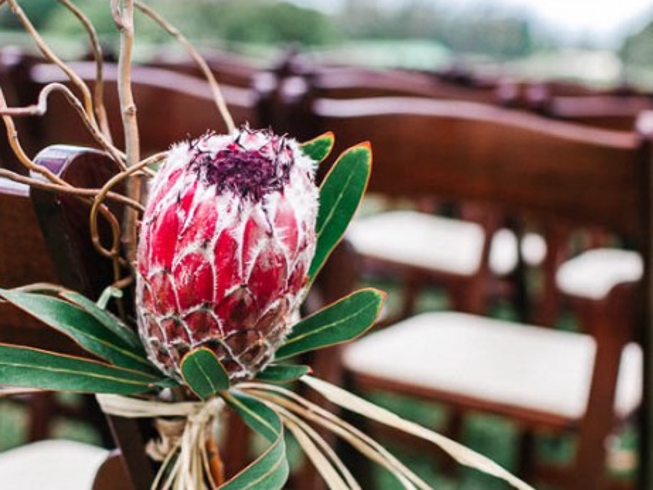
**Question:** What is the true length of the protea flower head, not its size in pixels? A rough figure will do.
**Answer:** 129 millimetres

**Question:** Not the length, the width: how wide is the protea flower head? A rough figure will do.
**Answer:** 85 millimetres

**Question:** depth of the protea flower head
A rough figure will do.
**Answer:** 768 millimetres

